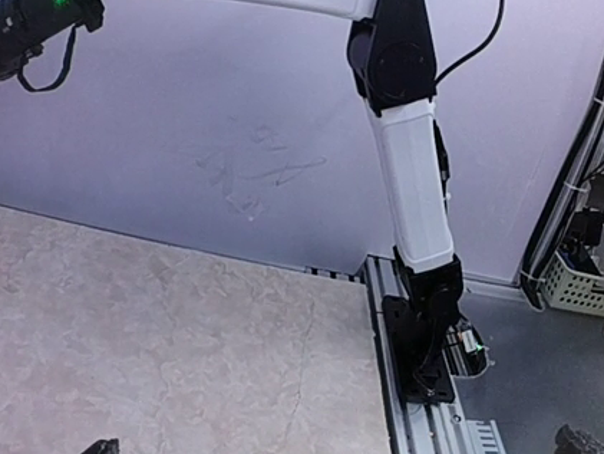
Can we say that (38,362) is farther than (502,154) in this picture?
No

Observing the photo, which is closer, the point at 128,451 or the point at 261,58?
the point at 128,451

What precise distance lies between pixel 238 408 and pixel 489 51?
0.574m

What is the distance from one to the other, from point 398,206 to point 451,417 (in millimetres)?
254

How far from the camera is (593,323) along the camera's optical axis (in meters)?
0.776

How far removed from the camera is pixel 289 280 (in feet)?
2.364

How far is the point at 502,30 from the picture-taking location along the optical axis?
64.5 cm

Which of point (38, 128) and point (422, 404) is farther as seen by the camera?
point (38, 128)

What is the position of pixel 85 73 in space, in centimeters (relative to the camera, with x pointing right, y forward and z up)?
(-32.7, 69.1, 22.6)

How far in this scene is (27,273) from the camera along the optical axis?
59.4 cm

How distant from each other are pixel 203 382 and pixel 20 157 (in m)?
0.517

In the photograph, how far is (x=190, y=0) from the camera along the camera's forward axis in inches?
25.26

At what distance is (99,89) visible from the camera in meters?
0.703

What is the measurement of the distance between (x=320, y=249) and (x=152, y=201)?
0.282 metres

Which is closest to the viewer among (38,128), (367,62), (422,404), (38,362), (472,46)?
(367,62)

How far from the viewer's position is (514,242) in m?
0.807

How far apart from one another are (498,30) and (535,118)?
0.494ft

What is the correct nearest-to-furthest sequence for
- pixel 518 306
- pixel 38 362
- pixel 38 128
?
pixel 38 362 → pixel 38 128 → pixel 518 306

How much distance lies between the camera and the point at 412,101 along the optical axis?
1.407ft

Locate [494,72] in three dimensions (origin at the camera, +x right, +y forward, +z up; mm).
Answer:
(277, 676, 224)

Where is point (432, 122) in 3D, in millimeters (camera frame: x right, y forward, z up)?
(120, 453, 96)

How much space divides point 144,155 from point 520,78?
0.579m

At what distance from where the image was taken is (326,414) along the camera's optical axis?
0.515m
